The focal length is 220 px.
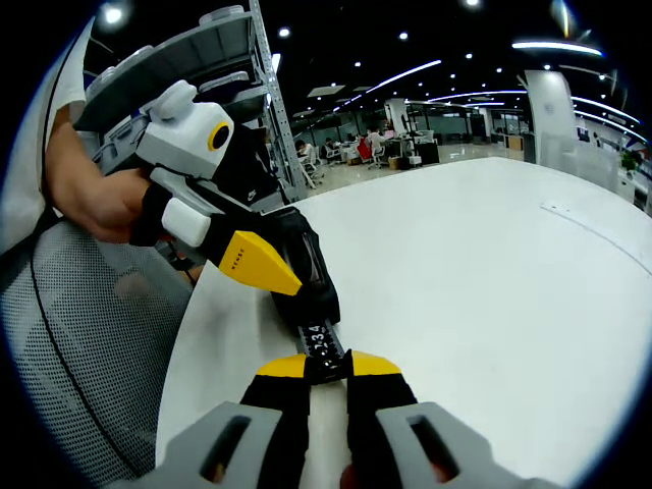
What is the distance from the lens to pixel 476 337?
0.12 m

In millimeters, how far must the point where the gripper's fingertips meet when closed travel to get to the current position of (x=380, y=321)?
47

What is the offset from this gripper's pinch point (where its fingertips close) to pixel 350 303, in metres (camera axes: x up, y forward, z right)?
(0.016, 0.059, 0.014)

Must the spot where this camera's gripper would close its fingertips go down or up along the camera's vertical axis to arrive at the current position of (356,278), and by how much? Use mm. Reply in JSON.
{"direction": "up", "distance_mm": 34}

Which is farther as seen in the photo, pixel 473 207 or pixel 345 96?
pixel 345 96

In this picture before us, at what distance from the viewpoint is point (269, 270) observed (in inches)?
4.95

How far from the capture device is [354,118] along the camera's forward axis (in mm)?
5449

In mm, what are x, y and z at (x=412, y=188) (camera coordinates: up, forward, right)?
(140, 445, 183)

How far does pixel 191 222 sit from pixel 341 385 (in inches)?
5.15

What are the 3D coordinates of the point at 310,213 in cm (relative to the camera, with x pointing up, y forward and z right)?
(7.8, 44.1, -4.2)

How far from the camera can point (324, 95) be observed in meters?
4.80

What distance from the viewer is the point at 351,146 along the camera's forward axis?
5364mm

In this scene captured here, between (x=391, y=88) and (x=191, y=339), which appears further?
(x=391, y=88)

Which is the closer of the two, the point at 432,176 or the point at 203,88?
the point at 432,176

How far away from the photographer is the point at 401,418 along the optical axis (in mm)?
49

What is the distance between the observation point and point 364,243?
0.27 m

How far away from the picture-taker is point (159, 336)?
0.560 ft

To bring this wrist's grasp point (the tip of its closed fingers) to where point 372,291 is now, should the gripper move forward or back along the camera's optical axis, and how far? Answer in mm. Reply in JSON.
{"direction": "forward", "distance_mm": 65}

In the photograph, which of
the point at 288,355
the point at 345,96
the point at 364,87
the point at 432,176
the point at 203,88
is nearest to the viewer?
the point at 288,355

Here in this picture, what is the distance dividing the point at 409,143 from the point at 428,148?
44.9cm

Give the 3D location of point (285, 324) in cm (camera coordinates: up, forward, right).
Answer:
(-6.4, 17.7, -3.9)

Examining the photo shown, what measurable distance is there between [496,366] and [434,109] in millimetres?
6905

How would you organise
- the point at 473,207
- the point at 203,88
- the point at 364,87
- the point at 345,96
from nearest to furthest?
the point at 473,207
the point at 203,88
the point at 364,87
the point at 345,96

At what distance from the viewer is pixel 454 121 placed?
474.0cm

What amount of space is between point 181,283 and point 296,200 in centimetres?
79.2

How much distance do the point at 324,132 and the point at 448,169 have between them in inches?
237.13

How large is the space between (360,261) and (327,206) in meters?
0.25
